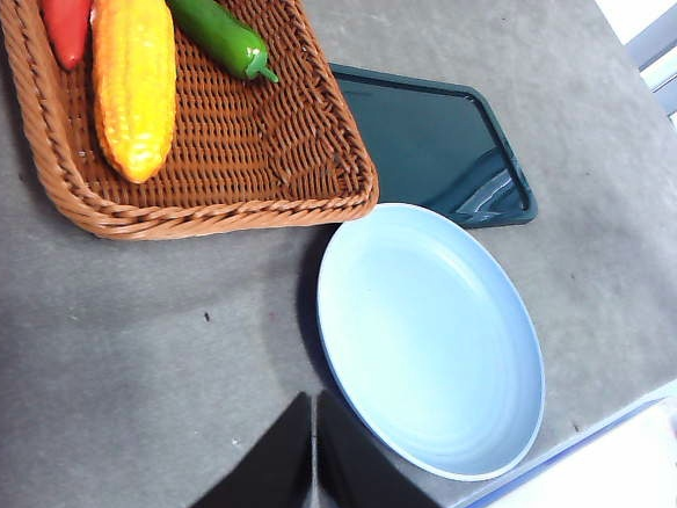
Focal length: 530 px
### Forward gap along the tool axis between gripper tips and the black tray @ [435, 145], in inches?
That'd be 16.3 in.

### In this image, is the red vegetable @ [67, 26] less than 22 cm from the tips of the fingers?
Nope.

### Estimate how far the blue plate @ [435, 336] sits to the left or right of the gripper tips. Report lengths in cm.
Best guess: 9.0 cm right.

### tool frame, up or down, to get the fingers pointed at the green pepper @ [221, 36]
To aim directly at the green pepper @ [221, 36], the end effector must shift, in its own frame, up.

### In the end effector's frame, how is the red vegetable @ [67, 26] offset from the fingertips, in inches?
It's 5.7 in left, 4.0 in up and 9.1 in forward in the gripper's frame.

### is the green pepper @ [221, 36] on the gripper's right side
Nope.

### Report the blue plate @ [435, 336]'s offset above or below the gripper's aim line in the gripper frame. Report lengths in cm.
The up/down offset of the blue plate @ [435, 336] from the tool axis, in the end effector's frame, is 11.0 cm down.

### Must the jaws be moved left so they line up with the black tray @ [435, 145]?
Nope.

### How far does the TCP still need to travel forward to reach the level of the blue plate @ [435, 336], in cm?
Around 25.4 cm forward.

